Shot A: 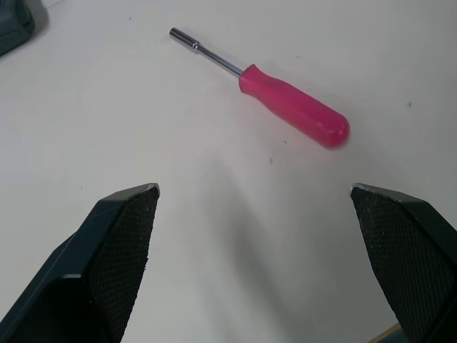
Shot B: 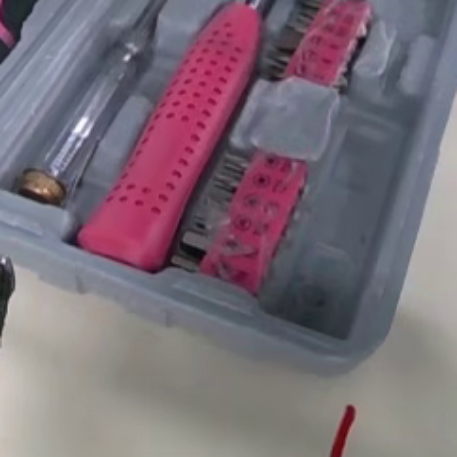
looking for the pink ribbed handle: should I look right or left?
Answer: left
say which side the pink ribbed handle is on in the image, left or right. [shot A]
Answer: right
